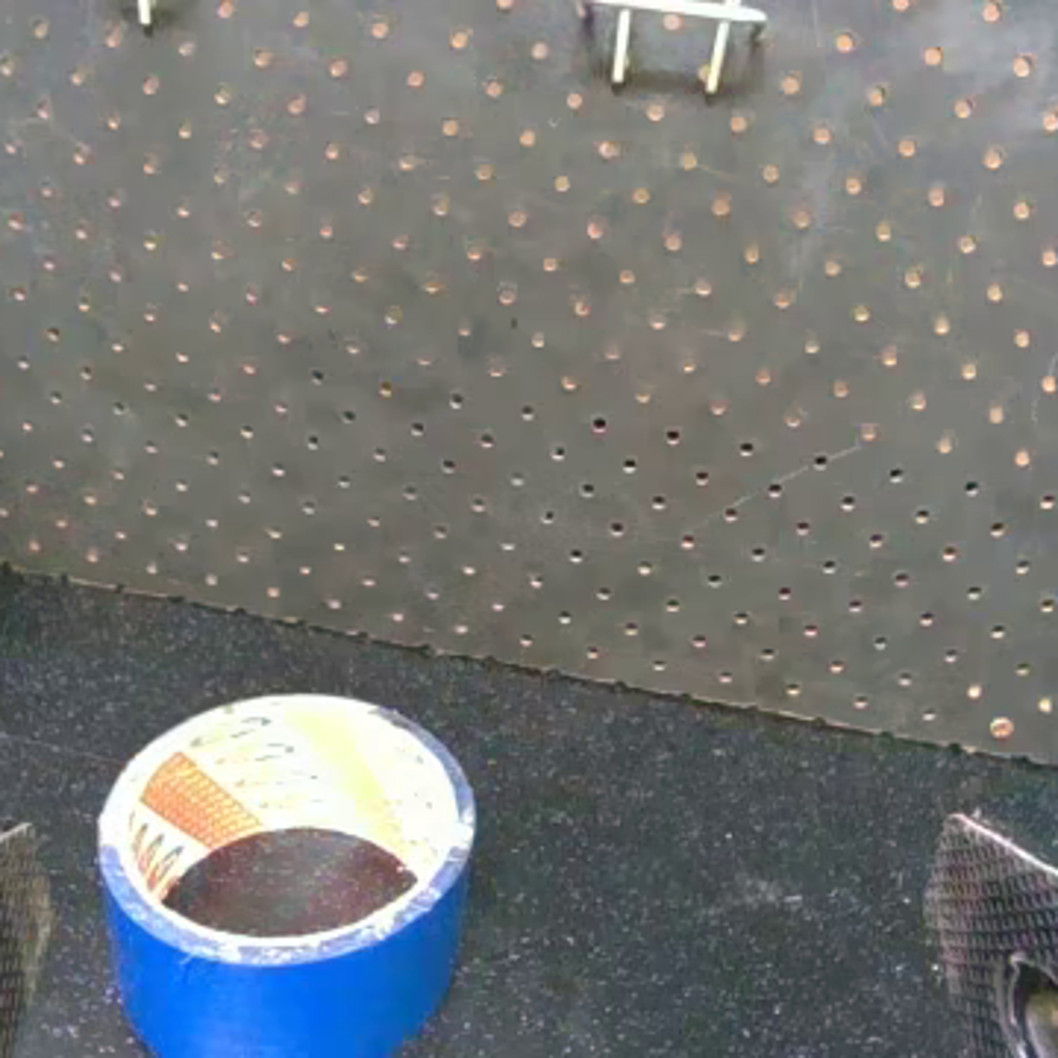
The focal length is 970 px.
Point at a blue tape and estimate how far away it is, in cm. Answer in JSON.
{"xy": [336, 997], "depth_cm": 20.9}
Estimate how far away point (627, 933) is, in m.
0.276
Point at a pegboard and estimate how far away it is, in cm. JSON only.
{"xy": [853, 392], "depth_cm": 31.8}
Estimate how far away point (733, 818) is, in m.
0.320
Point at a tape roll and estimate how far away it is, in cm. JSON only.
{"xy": [292, 812], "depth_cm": 28.4}
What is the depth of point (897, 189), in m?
0.293
